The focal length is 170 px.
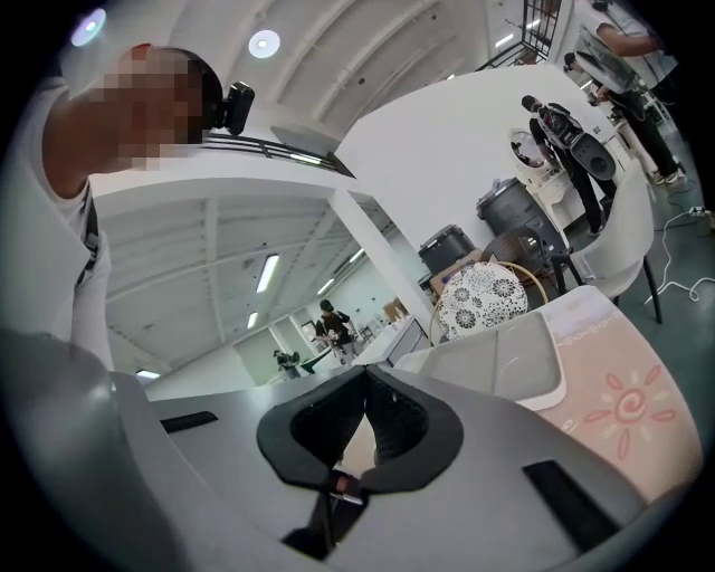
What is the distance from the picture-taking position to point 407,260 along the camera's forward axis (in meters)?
4.577

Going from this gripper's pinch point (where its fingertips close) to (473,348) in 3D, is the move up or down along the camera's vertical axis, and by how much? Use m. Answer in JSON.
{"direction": "down", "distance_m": 0.095}

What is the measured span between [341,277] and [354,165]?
10.969 feet

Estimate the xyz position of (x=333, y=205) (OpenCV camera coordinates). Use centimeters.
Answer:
(-38.9, -105.4, 206.5)

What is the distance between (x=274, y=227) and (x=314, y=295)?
318.3cm

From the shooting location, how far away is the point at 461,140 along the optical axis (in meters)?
1.598

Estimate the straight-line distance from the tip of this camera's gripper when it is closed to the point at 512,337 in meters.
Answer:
0.345

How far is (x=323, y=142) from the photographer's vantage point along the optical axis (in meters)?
3.423

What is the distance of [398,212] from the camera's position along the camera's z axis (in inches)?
95.89

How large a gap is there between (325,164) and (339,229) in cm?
134.8

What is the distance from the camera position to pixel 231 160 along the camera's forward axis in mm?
1045

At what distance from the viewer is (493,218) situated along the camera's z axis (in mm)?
1309

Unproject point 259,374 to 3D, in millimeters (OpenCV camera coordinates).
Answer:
(-3018, 2605, 4139)

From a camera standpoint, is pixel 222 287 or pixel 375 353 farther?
pixel 222 287

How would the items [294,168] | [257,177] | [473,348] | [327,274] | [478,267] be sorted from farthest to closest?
[327,274] → [294,168] → [257,177] → [478,267] → [473,348]

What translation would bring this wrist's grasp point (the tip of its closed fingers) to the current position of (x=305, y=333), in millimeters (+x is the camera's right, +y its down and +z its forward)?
(-1806, 1454, 4938)

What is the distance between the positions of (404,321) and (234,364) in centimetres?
506.0

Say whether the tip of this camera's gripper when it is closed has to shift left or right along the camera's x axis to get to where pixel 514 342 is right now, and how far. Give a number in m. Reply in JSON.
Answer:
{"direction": "right", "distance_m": 0.297}

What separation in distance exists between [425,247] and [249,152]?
94.65 inches

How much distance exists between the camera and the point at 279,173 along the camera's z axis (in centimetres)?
137.0

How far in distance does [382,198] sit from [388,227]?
2119 millimetres

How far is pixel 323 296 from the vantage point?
18.102 ft

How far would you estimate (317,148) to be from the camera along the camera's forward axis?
11.419 ft

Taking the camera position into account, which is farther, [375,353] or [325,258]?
[325,258]

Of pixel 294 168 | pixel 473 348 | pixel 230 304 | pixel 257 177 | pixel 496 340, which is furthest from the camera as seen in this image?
pixel 230 304

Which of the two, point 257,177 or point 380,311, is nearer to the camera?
point 257,177

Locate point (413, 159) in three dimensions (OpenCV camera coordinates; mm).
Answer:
(720, -1801, 2022)
